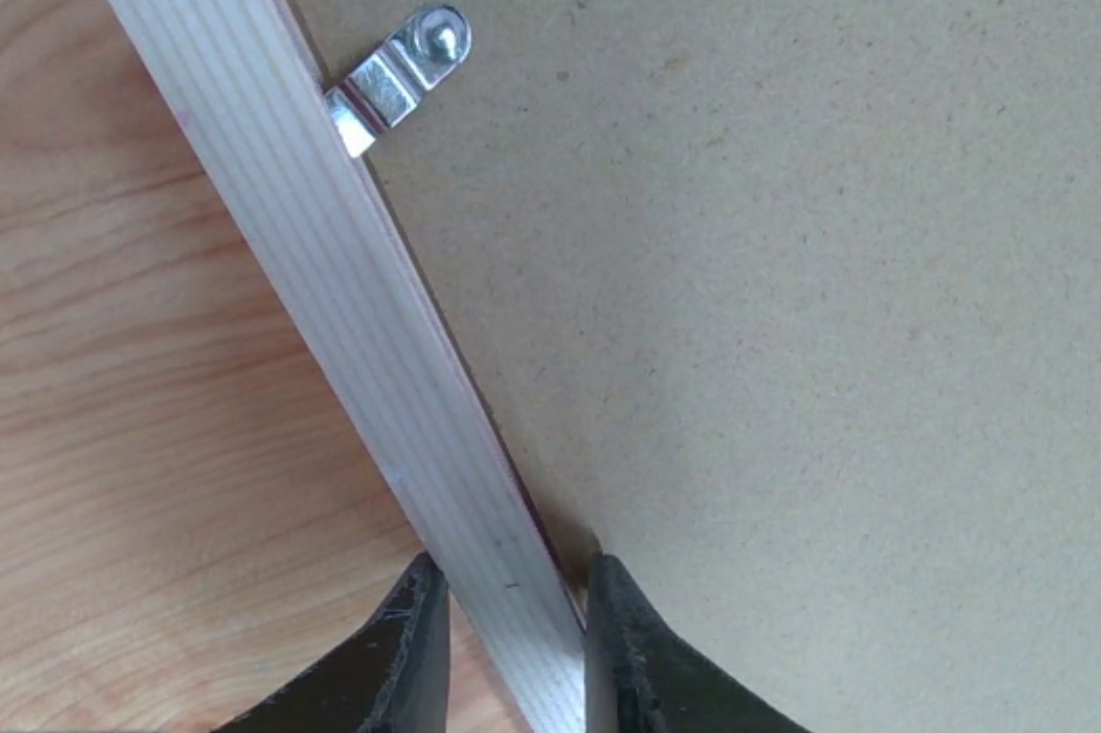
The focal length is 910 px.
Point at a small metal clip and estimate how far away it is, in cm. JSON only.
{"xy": [396, 76], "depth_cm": 11.1}
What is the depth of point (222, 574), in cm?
14.8
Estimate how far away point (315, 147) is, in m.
0.108
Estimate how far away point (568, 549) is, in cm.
15.0
